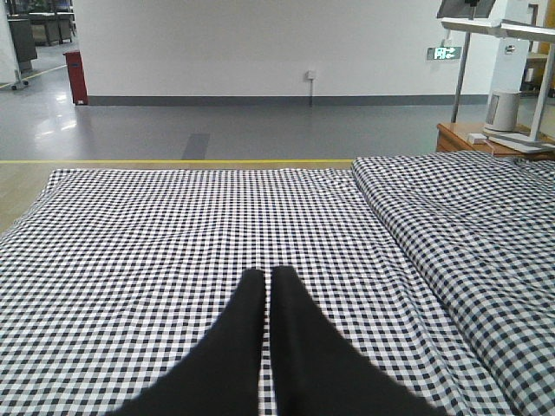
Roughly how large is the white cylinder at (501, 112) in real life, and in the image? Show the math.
Physical size ≈ 17.1 cm
Endpoints: (499, 131), (505, 91)
Apparent size = √((505 - 499)² + (131 - 91)²) = 40 px
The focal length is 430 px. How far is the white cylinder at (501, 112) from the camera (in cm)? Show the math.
Depth = focal length · physical size / apparent size = 430 · 17.1 / 40 = 183.8 cm
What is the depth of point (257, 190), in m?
1.360
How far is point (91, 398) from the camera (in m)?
0.637
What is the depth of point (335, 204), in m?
1.263
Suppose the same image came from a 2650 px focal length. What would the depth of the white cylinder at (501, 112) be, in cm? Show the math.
Depth = focal length · physical size / apparent size = 2650 · 17.1 / 40 = 1132.9 cm
